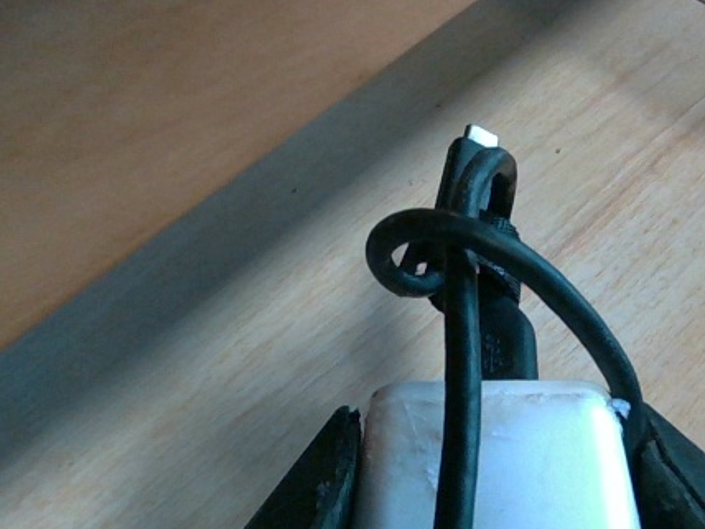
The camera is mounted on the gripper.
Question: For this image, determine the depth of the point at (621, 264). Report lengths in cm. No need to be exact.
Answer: About 22cm.

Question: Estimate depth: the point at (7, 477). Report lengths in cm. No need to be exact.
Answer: About 21cm.

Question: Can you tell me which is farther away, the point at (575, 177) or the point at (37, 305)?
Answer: The point at (575, 177).

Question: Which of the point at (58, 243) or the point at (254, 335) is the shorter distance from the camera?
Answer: The point at (58, 243).

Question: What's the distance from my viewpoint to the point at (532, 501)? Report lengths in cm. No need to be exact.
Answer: About 8cm.

